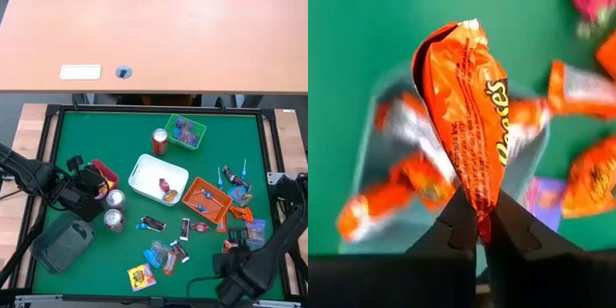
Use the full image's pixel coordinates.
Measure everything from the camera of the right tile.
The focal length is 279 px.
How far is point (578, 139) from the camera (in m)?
0.25
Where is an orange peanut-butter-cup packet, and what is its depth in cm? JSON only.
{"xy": [470, 120], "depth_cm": 7.9}
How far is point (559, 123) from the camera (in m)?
0.24
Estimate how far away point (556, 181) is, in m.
0.26
